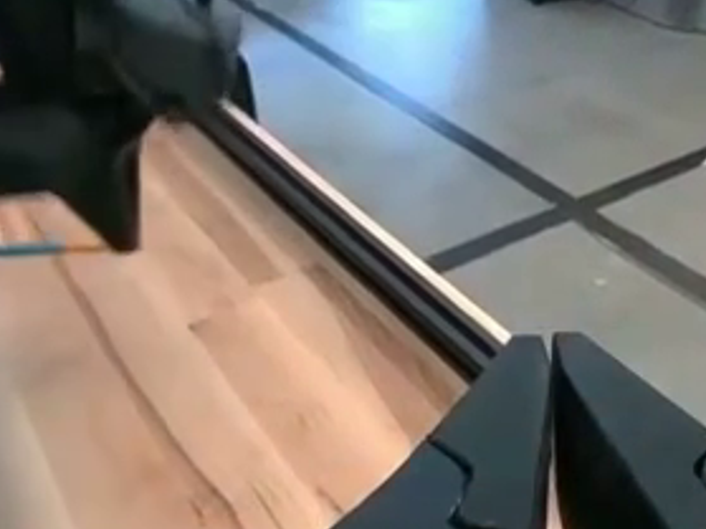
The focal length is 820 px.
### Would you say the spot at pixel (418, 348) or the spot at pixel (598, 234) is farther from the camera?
The spot at pixel (598, 234), by depth.

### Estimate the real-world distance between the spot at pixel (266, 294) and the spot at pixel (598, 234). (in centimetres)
Straight line: 169.4 cm.

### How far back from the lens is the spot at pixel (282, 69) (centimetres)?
Close to 302.3 cm.

